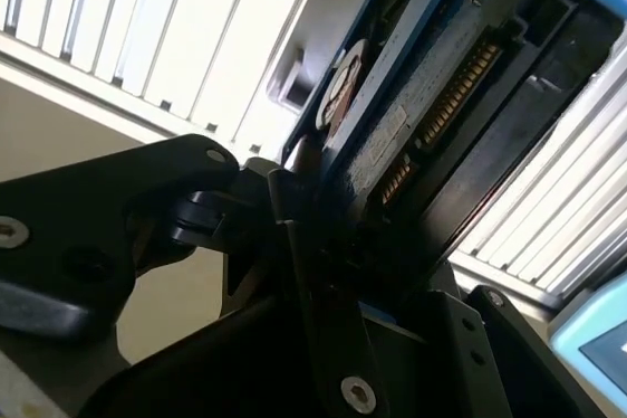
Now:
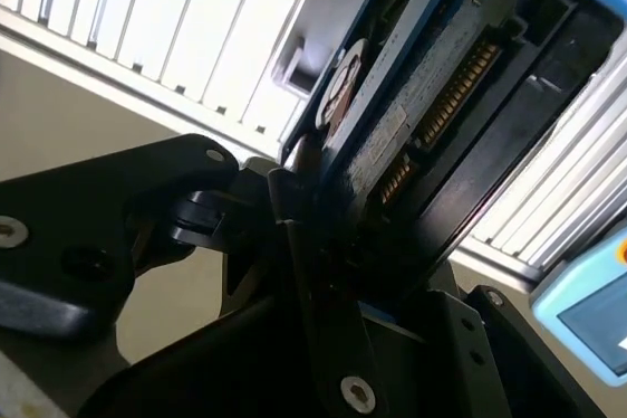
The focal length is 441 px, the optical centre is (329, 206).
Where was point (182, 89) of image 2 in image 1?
[168, 105]
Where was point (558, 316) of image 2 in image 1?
[580, 349]
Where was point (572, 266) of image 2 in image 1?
[596, 296]
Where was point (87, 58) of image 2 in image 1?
[60, 71]
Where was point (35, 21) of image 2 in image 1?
[1, 30]
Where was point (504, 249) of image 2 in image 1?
[521, 276]
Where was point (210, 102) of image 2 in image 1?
[199, 119]
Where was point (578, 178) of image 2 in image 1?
[604, 201]
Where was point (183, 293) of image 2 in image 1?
[180, 302]
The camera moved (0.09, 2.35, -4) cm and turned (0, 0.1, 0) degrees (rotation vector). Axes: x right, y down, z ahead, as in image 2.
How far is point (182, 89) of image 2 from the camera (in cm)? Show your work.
Same point in image 1: (168, 105)
Lens distortion: small
Without the rotation = (168, 105) rotated by (0, -0.1, 0) degrees = (167, 105)
Shift in y = 105 - 89 = 16 px
Pixels from centre = 105 - 206 = -101 px
Depth = (focal length · move down - pixels from centre · move ahead) / shift = (441 · 2.35 - (-101) · (-4)) / 16 = (1036.35 - 404) / 16 = 632.35 / 16 = 39.5 cm
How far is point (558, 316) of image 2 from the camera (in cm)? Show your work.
Same point in image 1: (580, 349)
Lens distortion: small
Without the rotation = (580, 349) rotated by (0, -0.1, 0) degrees = (579, 349)
Shift in y = 349 - 316 = 33 px
Pixels from centre = 349 - 206 = 143 px
Depth = (focal length · move down - pixels from centre · move ahead) / shift = (441 · 2.35 - 143 · (-4)) / 33 = (1036.35 - (-572)) / 33 = 1608.35 / 33 = 48.7 cm
